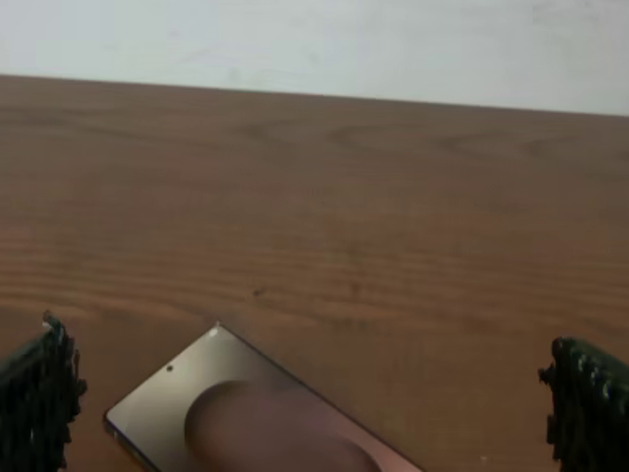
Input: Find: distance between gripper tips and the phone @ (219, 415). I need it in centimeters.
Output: Approximately 19 centimeters
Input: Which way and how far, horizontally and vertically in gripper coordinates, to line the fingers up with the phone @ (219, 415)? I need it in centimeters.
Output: 5 centimeters left, 14 centimeters down
